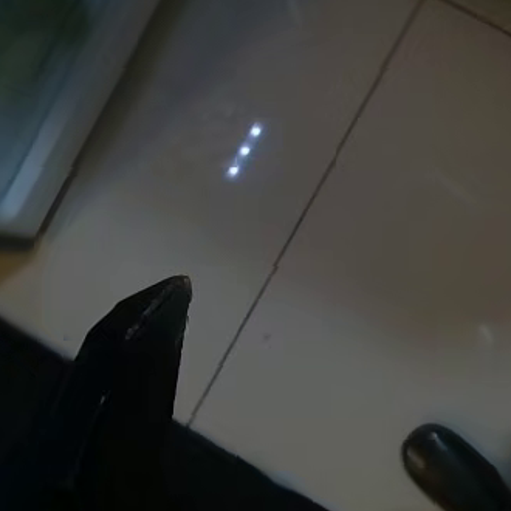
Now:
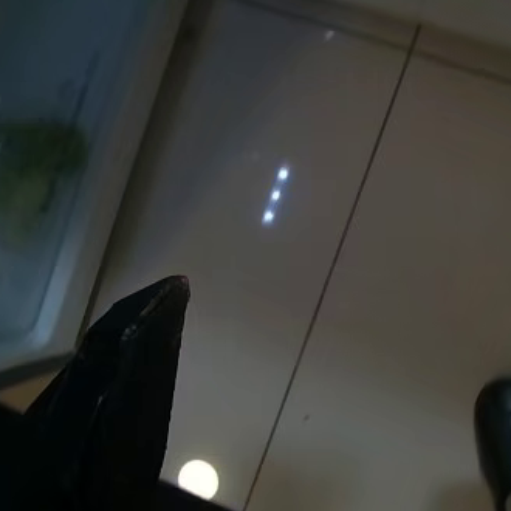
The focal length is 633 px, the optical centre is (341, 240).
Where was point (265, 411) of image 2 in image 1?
[225, 331]
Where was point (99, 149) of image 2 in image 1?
[102, 25]
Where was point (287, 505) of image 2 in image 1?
[234, 429]
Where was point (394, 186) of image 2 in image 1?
[389, 122]
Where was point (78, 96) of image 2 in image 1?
out of view
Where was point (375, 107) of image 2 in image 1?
[383, 41]
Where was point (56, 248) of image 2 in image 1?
[39, 121]
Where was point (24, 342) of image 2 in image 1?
out of view
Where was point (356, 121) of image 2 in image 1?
[362, 52]
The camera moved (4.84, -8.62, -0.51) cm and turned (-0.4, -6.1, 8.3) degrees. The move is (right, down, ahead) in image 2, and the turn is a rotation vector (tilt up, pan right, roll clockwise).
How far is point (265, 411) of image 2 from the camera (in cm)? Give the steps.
In image 1: (225, 331)
Lens distortion: small
With the camera's turn undone = (225, 331) rotated by (0.4, 6.1, -8.3) degrees = (307, 336)
Shift in y = 336 - 411 = -75 px
Pixels from centre = 336 - 240 = 96 px
Depth = (focal length * move down - pixels from centre * move ahead) / shift = (633 * (-8.62) - 96 * (-0.51)) / (-75) = (-5456.46 - (-48.96)) / (-75) = -5407.5 / (-75) = 72.1 cm
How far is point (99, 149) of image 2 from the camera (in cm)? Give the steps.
In image 1: (102, 25)
Lens distortion: small
With the camera's turn undone = (102, 25) rotated by (0.4, 6.1, -8.3) degrees = (148, 59)
Shift in y = 59 - 149 = -90 px
Pixels from centre = 59 - 240 = -181 px
Depth = (focal length * move down - pixels from centre * move ahead) / shift = (633 * (-8.62) - (-181) * (-0.51)) / (-90) = (-5456.46 - 92.31) / (-90) = -5548.77 / (-90) = 61.7 cm
